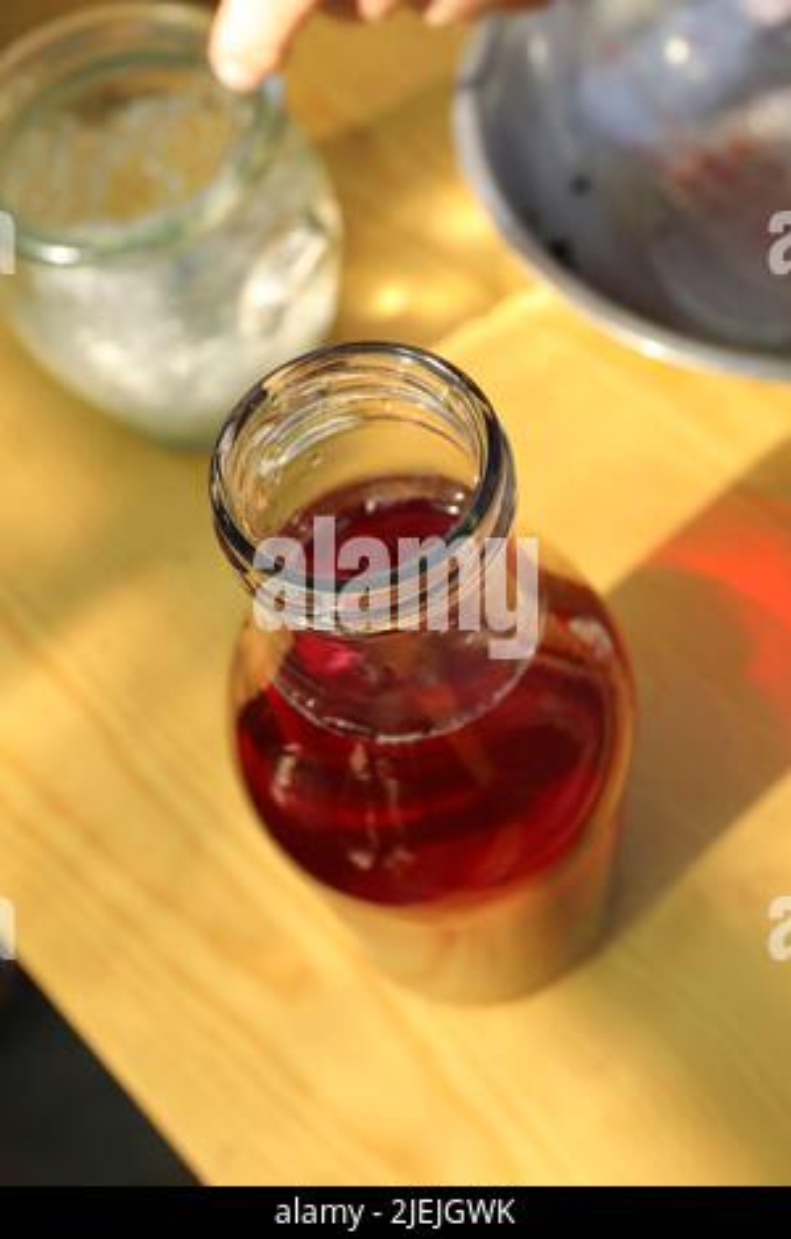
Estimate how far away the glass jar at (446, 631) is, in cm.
35.8
